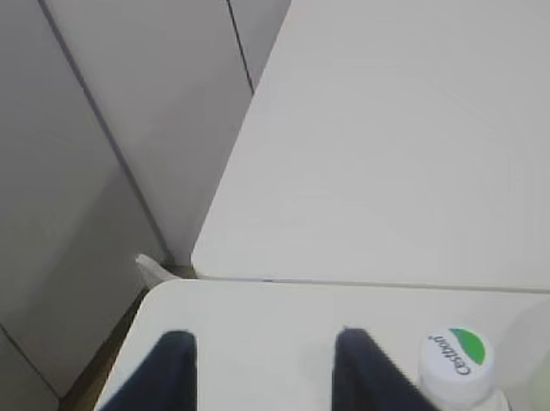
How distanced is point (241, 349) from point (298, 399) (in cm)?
6.9

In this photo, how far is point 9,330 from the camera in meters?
1.161

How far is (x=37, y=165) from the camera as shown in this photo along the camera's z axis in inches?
45.92

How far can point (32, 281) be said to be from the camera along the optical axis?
119.3cm

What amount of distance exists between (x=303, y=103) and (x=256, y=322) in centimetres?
31.8

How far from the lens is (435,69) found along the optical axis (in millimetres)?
759

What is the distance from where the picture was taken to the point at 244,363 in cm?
51.2

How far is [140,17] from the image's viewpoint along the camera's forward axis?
1.117m

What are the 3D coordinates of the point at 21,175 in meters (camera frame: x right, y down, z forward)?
(-0.453, -0.054, 1.136)

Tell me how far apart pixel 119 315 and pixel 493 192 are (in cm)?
104.3

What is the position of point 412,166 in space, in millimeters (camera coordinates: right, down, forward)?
(136, -39, 644)

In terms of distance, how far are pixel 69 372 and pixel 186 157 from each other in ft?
1.667

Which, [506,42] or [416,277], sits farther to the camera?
[506,42]

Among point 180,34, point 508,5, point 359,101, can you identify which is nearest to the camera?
point 359,101

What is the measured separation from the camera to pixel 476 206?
586 millimetres

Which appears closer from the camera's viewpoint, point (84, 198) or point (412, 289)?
point (412, 289)

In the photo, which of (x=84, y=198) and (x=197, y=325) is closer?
(x=197, y=325)

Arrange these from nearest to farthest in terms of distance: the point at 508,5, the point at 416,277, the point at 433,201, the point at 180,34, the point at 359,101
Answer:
the point at 416,277 < the point at 433,201 < the point at 359,101 < the point at 508,5 < the point at 180,34

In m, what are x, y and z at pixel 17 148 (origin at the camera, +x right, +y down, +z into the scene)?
(-0.454, -0.101, 1.122)

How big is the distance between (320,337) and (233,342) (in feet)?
0.238

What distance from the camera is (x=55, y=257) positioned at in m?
1.239

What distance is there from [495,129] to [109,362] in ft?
3.451

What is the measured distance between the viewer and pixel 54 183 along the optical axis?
1209mm
